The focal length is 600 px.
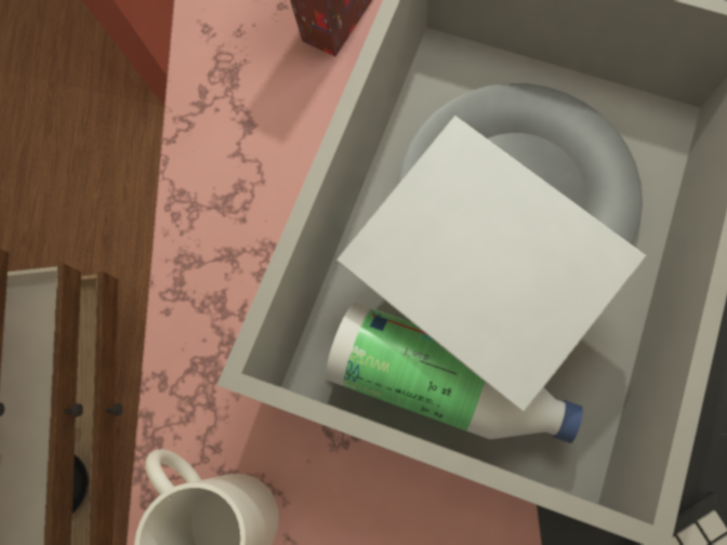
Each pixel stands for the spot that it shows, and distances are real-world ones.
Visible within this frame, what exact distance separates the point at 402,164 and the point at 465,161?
11.6cm

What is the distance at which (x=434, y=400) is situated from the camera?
441mm

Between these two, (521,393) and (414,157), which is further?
(414,157)

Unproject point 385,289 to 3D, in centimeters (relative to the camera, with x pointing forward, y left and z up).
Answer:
(43.0, -1.6, -1.2)

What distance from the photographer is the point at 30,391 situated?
4.262 ft

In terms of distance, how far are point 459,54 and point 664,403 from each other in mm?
374

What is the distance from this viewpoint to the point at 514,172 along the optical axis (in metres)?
0.43

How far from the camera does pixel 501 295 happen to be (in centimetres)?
41.5

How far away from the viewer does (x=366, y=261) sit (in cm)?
43.5

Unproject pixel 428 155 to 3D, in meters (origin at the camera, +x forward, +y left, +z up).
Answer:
(0.438, -0.048, 0.087)

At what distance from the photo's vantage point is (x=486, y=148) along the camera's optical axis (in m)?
0.43

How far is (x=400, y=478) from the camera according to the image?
1.605 feet

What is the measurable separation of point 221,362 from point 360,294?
13.4 cm

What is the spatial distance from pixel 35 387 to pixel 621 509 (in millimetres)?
1241

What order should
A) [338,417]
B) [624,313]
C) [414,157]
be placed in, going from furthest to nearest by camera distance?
[414,157] > [624,313] > [338,417]

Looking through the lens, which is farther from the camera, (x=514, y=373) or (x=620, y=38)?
(x=620, y=38)

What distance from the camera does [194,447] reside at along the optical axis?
1.679 ft
